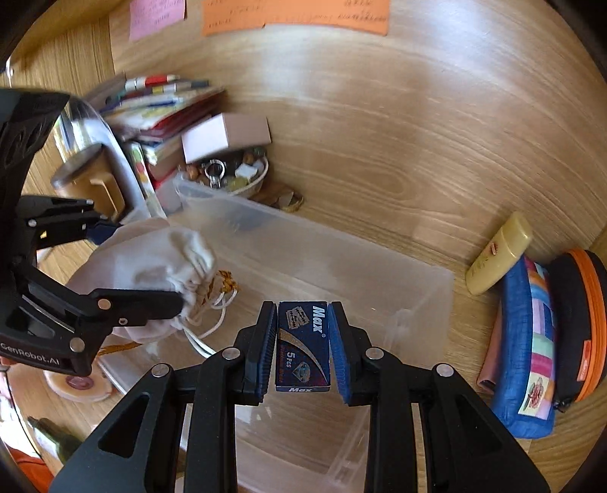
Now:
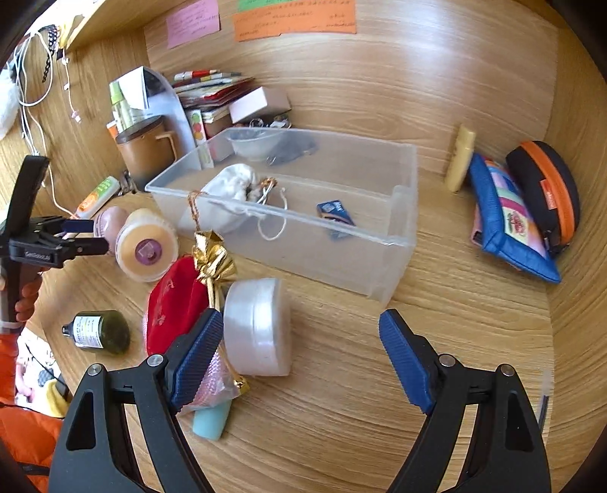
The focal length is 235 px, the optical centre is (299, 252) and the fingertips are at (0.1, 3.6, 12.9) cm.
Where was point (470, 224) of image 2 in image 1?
[482, 353]
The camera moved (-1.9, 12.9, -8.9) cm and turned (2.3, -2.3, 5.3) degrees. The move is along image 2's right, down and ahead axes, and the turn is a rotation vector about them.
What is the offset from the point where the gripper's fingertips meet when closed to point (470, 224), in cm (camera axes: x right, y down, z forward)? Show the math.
Match in image 1: (482, 353)
Lens distortion: too large to triangulate
Depth ≈ 24.6 cm
Right of the camera ≈ 22.3 cm
Down from the camera ≈ -3.6 cm
From the fingertips = (right, down, depth) − fingertips = (22.3, -3.6, 24.6) − (0.1, 3.6, 12.9) = (22.2, -7.2, 11.7) cm
Would the fingertips close on that exact spot? no
